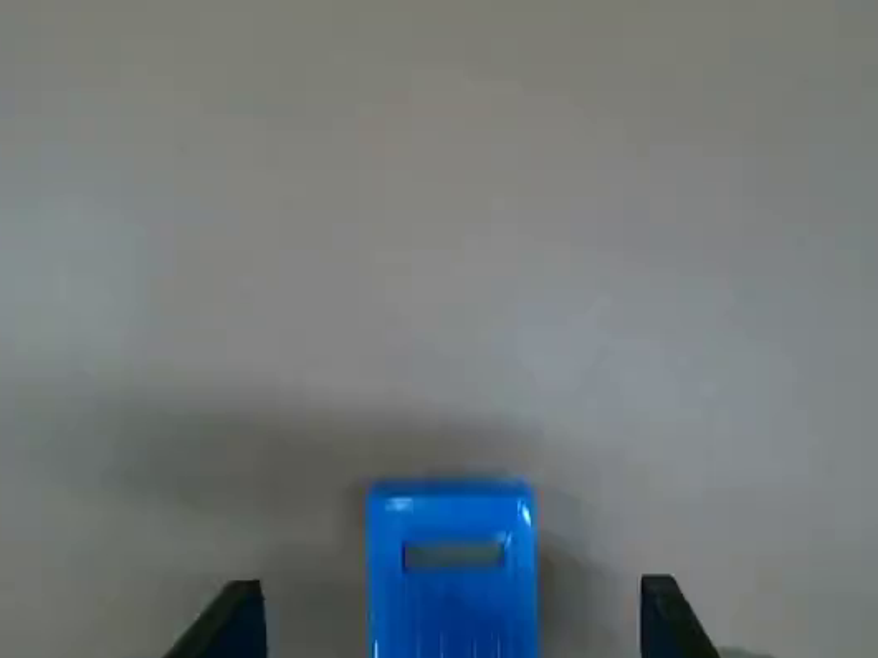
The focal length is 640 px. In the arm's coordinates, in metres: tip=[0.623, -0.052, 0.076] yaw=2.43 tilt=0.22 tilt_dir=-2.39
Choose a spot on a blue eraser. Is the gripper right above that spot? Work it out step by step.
Blue eraser: at (452, 612)
Spot straight below the gripper: (462, 554)
Gap right in the image ≈ -0.003 m
Gap up in the image ≈ -0.016 m
Image right, in the arm's axes = (cos(yaw), sin(yaw)) = (cos(2.43), sin(2.43)) = (-0.757, 0.653)
Image up, in the arm's axes = (-sin(yaw), cos(yaw)) = (-0.653, -0.757)
Move = gap right × image right + gap up × image up = -0.003 × (-0.757, 0.653) + (-0.016) × (-0.653, -0.757) = (0.013, 0.010) m
Target = tip + move = (0.623, -0.052) + (0.013, 0.010) = (0.636, -0.042) m
Distance to move = √(0.013² + 0.010²) = 0.016 m
Lined up (within 0.02 m)? 0.016 < 0.02, so yes
